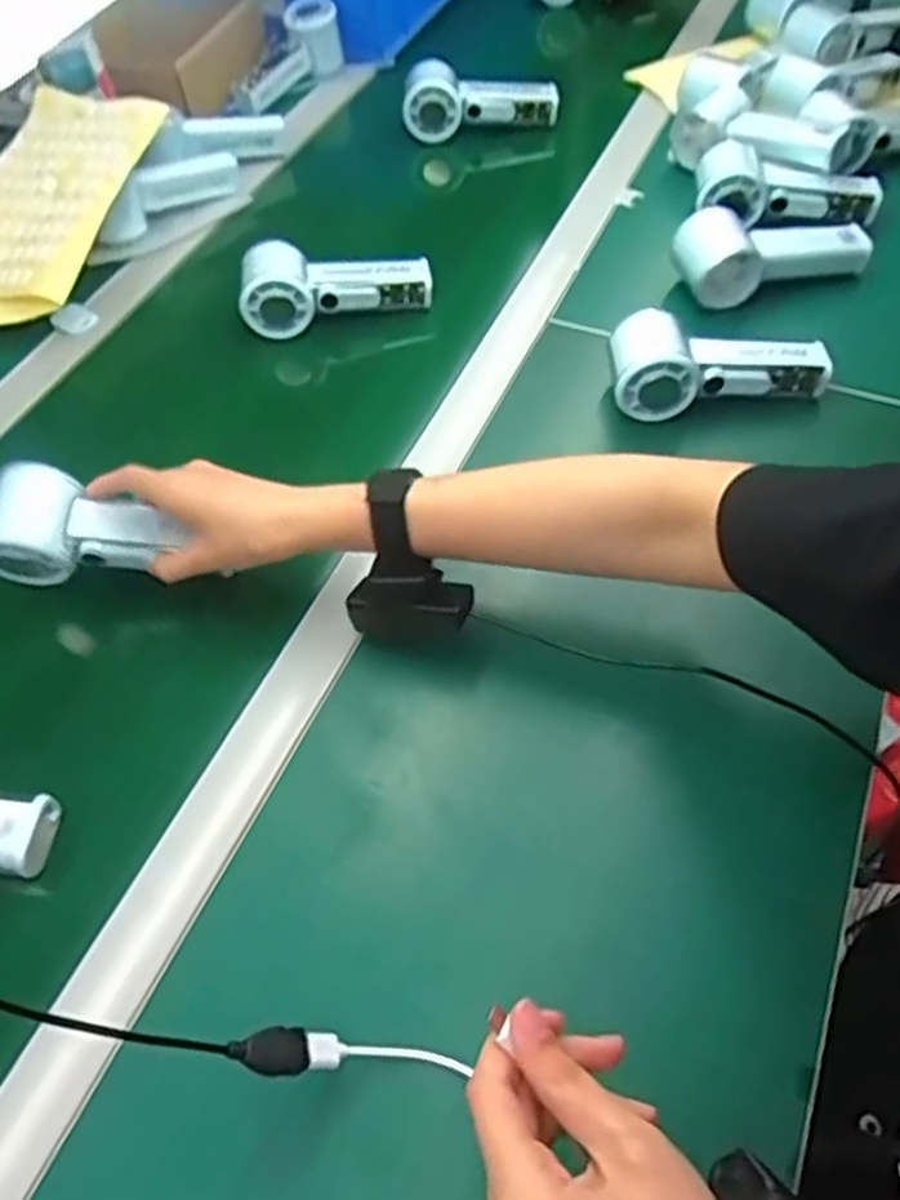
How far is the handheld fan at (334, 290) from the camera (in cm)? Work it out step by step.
Endpoints: (239, 290), (432, 290)
Physical size ≈ 15.6 cm
Apparent size = 432 − 239 = 193 px
Focal length ≈ 860 px
Depth = focal length × physical size ÷ apparent size = 860 × 15.6 ÷ 193 = 69.5 cm
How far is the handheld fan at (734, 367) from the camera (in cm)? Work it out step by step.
Endpoints: (611, 372), (828, 352)
Physical size ≈ 15.4 cm
Apparent size = √((828 − 611)² + (372 − 352)²) = 218 px
Depth = focal length × physical size ÷ apparent size = 860 × 15.4 ÷ 218 = 60.8 cm
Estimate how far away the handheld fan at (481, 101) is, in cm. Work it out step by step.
Endpoints: (404, 90), (557, 121)
Physical size ≈ 15.7 cm
Apparent size = √((557 − 404)² + (121 − 90)²) = 156 px
Depth = focal length × physical size ÷ apparent size = 860 × 15.7 ÷ 156 = 86.6 cm
